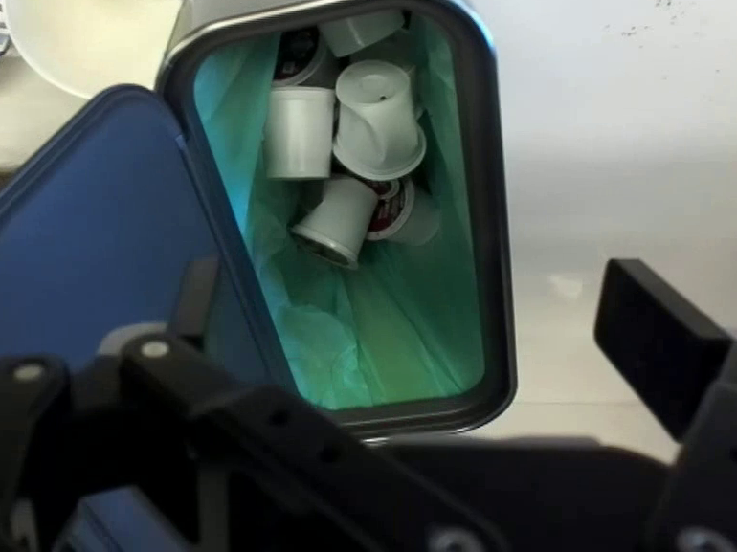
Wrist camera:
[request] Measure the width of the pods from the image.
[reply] approx. 4.0 centimetres
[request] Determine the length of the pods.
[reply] approx. 6.1 centimetres
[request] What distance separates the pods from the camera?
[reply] approx. 34.3 centimetres
